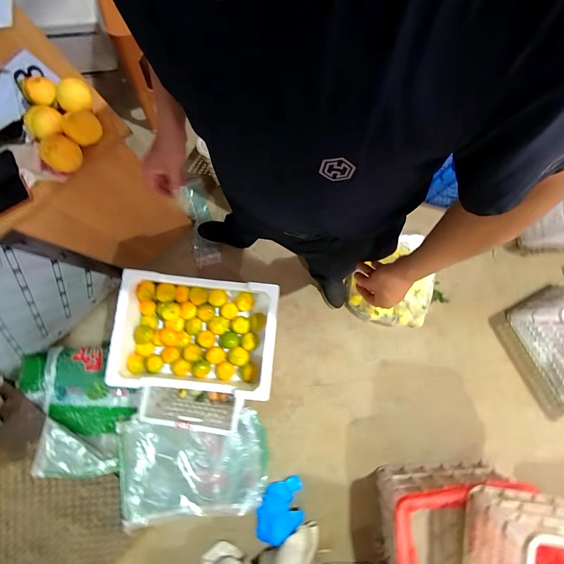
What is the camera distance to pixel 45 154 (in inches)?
26.56

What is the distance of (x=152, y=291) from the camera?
1029mm

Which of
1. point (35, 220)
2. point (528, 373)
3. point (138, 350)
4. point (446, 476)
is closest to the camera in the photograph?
point (35, 220)

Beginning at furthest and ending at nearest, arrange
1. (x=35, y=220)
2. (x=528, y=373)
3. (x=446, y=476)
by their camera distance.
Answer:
(x=528, y=373)
(x=446, y=476)
(x=35, y=220)

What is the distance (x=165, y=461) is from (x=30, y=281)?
877mm

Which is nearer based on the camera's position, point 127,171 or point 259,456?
point 127,171

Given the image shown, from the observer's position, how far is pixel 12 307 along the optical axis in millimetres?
967

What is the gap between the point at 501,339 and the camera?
52.92 inches

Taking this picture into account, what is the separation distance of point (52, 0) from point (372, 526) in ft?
8.117

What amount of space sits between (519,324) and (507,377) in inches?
9.33

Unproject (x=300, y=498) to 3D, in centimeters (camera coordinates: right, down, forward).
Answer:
(7.4, 87.7, 124.9)

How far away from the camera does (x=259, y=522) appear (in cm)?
122.2

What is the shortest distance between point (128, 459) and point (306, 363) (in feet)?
2.640

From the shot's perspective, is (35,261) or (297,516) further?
(297,516)

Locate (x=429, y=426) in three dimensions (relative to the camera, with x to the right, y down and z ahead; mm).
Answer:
(625, 614, 1313)

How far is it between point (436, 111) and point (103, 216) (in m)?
0.934

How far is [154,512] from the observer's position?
121.4 centimetres

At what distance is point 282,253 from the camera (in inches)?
55.18

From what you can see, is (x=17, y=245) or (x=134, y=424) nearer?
(x=17, y=245)

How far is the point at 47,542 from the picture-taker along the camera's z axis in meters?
1.158

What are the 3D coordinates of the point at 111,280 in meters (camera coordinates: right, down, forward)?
(-0.717, -0.008, 1.301)

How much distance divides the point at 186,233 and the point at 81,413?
84.3 cm

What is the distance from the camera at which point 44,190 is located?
716mm
